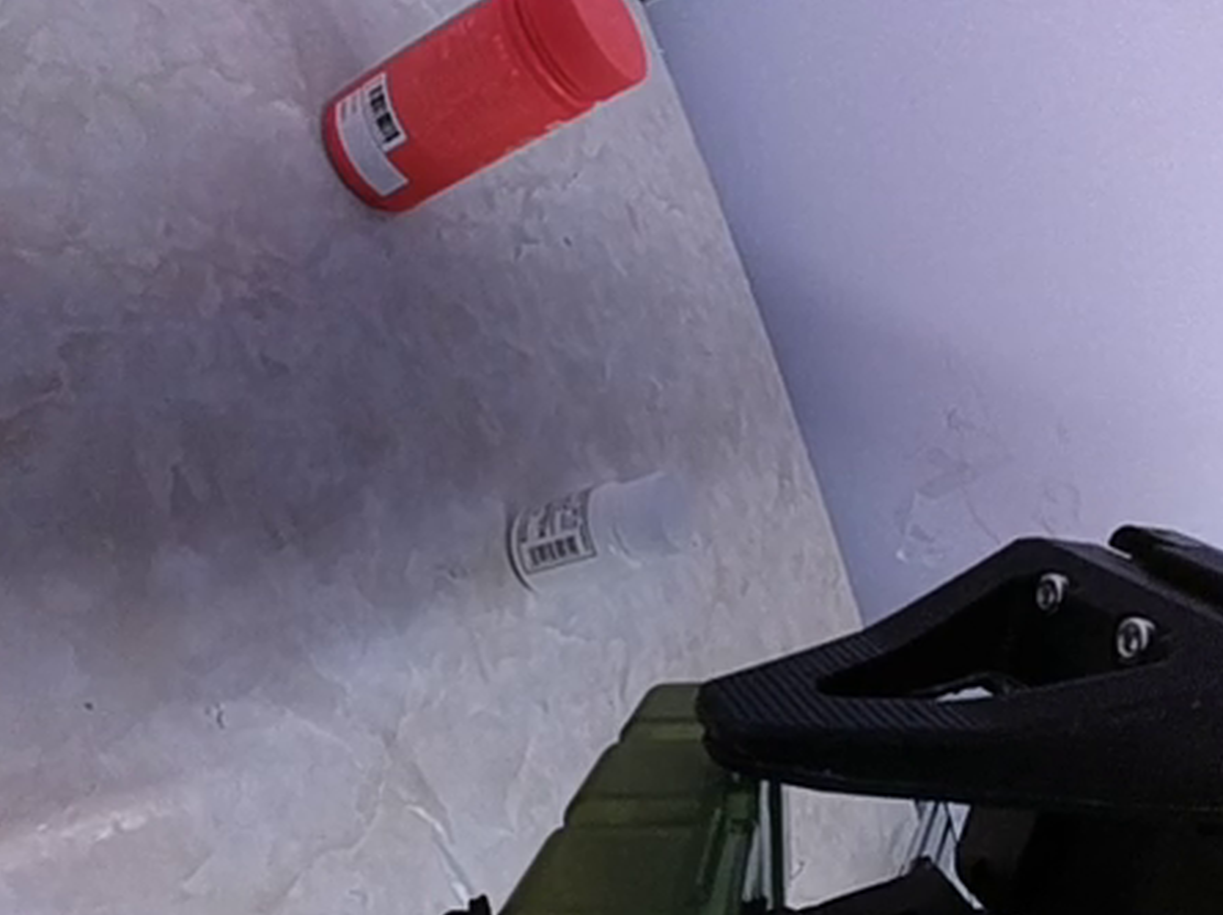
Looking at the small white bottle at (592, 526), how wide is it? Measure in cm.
3 cm
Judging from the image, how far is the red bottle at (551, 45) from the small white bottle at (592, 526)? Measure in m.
0.16 m
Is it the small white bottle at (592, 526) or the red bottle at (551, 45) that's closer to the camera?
the red bottle
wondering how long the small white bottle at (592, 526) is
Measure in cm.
7 cm
